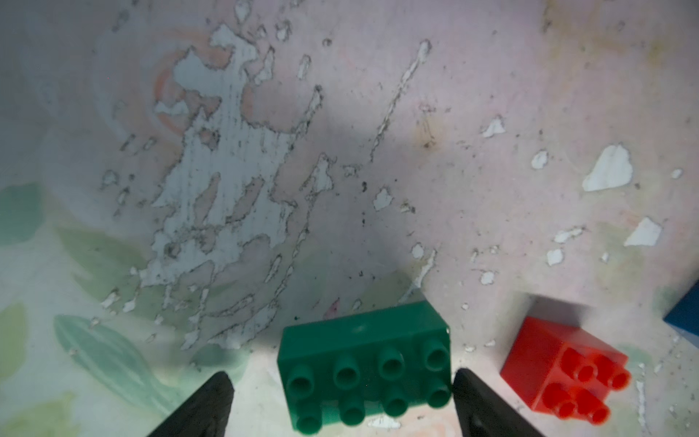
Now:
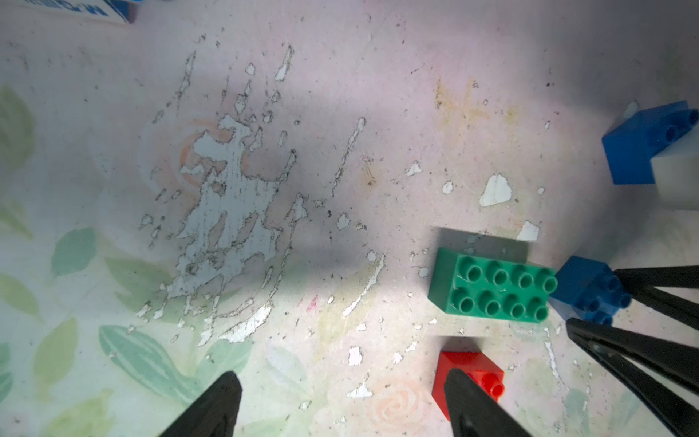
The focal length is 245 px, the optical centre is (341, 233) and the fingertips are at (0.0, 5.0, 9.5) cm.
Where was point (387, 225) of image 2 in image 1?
[445, 209]
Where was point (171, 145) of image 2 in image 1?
[141, 68]
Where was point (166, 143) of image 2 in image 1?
[134, 64]
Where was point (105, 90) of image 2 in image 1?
out of view
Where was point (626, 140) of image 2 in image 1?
out of view
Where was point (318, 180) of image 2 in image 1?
[351, 136]
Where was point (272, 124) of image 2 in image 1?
[289, 43]
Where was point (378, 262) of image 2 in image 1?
[427, 260]
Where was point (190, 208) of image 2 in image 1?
[169, 166]
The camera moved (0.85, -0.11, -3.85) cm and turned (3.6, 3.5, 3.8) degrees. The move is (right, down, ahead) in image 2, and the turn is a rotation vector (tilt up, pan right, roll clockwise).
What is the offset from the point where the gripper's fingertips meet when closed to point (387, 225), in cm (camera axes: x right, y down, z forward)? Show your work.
Same point in image 1: (445, 209)
Lens distortion: small
With the camera's turn undone = (445, 209) rotated by (-3.6, -3.5, -3.8) degrees = (426, 219)
Shift in x = 426 − 387 = 39 px
Pixels from centre = 426 − 341 = 85 px
Depth = (focal length × move right − pixels from centre × move ahead) / shift = (245 × 0.85 − 85 × (-3.85)) / 39 = (208.25 − (-327.25)) / 39 = 535.5 / 39 = 13.7 cm
Right of the camera = (x − centre x) × depth / focal length = (387 − 341) × 13.7 / 245 = 2.6 cm
Down from the camera = (y − centre y) × depth / focal length = (225 − 233) × 13.7 / 245 = -0.4 cm
Offset = (right, down, depth) − fingertips = (2.6, -0.4, 13.7) − (0.0, 5.0, 9.5) = (2.6, -5.4, 4.2) cm
Would the fingertips close on that exact spot? no
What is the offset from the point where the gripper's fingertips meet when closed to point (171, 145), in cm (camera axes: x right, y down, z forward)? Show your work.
Same point in image 1: (141, 68)
Lens distortion: small
With the camera's turn undone = (141, 68) rotated by (-3.6, -3.5, -3.8) degrees = (113, 95)
Shift in x = 113 − 171 = -58 px
Pixels from centre = 113 − 341 = -228 px
Depth = (focal length × move right − pixels from centre × move ahead) / shift = (245 × 0.85 − (-228) × (-3.85)) / (-58) = (208.25 − 877.8) / (-58) = -669.55 / (-58) = 11.5 cm
Right of the camera ≈ -8.0 cm
Down from the camera ≈ -3.9 cm
Offset = (right, down, depth) − fingertips = (-8.0, -3.9, 11.5) − (0.0, 5.0, 9.5) = (-8.0, -8.9, 2.0) cm
Would the fingertips close on that exact spot? no
